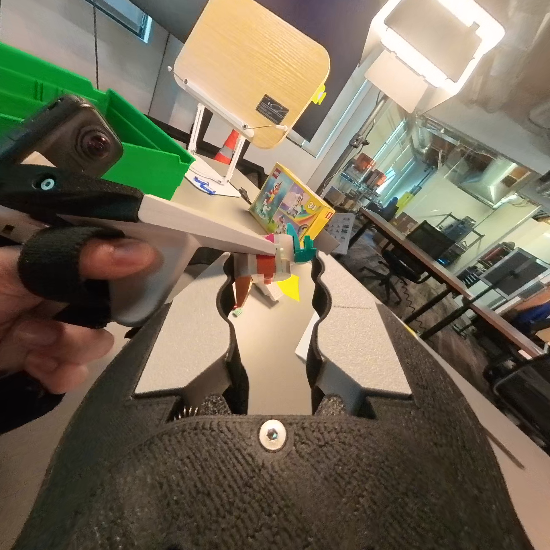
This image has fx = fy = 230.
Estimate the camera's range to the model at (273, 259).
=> ~0.121 metres.
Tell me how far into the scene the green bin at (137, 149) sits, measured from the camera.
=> ~0.273 metres.
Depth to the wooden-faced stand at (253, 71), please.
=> ~0.523 metres.
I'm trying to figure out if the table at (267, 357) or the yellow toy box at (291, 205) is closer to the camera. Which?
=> The table.
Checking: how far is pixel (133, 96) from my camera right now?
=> ~2.341 metres.
